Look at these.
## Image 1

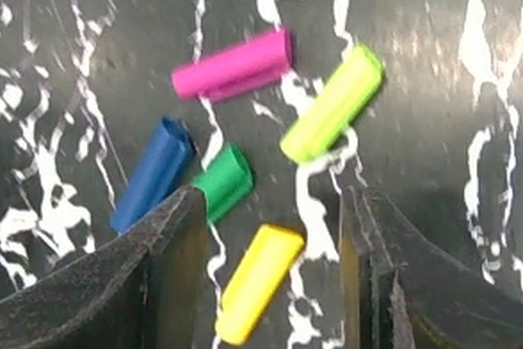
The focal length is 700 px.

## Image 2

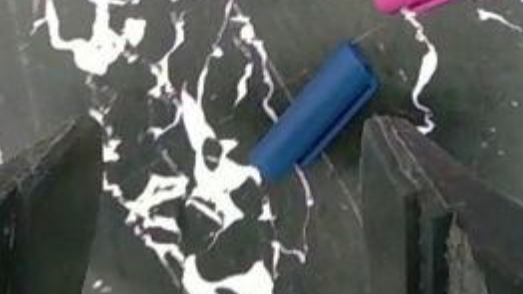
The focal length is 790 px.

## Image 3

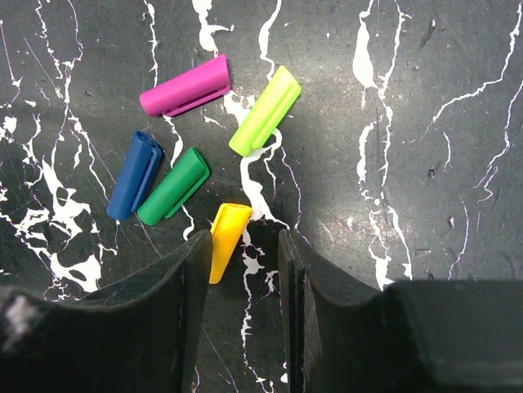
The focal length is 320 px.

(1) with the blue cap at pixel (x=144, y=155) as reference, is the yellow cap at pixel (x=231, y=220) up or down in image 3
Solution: down
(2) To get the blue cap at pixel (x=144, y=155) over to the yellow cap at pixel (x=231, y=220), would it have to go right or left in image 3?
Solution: right
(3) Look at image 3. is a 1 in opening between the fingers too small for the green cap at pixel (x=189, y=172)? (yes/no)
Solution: no
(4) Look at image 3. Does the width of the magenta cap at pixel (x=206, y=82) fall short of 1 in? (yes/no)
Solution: yes
